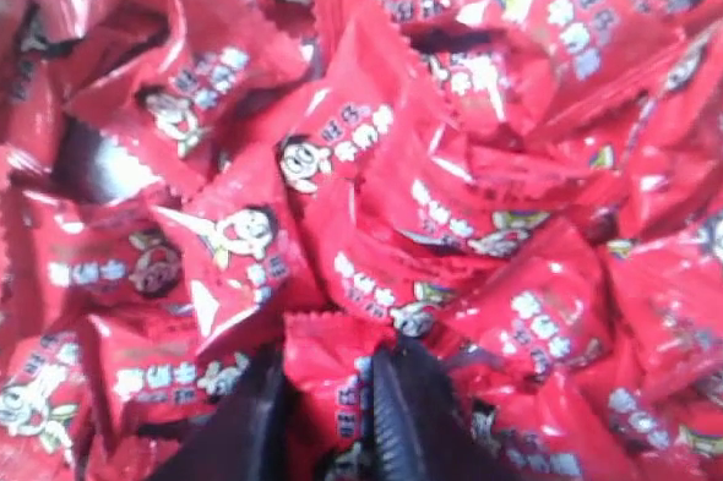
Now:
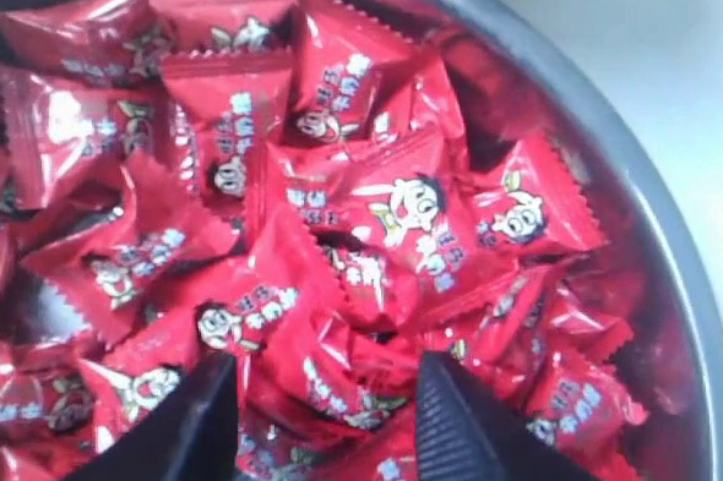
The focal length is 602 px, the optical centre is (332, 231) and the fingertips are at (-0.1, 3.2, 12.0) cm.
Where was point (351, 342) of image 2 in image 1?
[470, 153]
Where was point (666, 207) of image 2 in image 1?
out of view
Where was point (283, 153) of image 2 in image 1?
out of view
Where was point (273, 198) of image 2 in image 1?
out of view
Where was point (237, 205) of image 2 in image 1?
[306, 16]
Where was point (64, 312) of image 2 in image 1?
[129, 168]
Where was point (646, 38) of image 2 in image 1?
out of view
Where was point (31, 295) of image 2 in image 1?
[89, 154]
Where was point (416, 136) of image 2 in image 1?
out of view
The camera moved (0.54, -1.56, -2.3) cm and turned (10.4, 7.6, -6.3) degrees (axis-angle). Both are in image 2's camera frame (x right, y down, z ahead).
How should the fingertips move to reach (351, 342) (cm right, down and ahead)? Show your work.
Match in image 1: (470, 153)
Lens distortion: small
With the camera's turn undone = (470, 153) rotated by (-10.4, -7.6, 6.3) degrees = (389, 274)
Shift in y = 274 − 342 = -68 px
Pixels from centre = 274 − 231 = 43 px
Depth = (focal length × move down − pixels from centre × move ahead) / shift = (602 × (-1.56) − 43 × (-2.3)) / (-68) = (-939.12 − (-98.9)) / (-68) = -840.22 / (-68) = 12.4 cm
Right of the camera = (x − centre x) × depth / focal length = (351 − 332) × 12.4 / 602 = 0.4 cm
Down from the camera = (y − centre y) × depth / focal length = (342 − 231) × 12.4 / 602 = 2.3 cm
From the fingertips = (right, down, depth) − fingertips = (0.4, 2.3, 12.4) − (-0.1, 3.2, 12.0) = (0.5, -0.9, 0.4) cm
Between the fingers? maybe
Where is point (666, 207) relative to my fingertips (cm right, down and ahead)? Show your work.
Match in image 1: out of view, so can't triangulate
Estimated depth ≈ 12.9 cm
Right of the camera = (x − centre x) × depth / focal length = (666 − 332) × 12.9 / 602 = 7.2 cm
Down from the camera = (y − centre y) × depth / focal length = (207 − 231) × 12.9 / 602 = -0.5 cm
From the fingertips = (right, down, depth) − fingertips = (7.2, -0.5, 12.9) − (-0.1, 3.2, 12.0) = (7.3, -3.7, 0.9) cm
Between the fingers? no
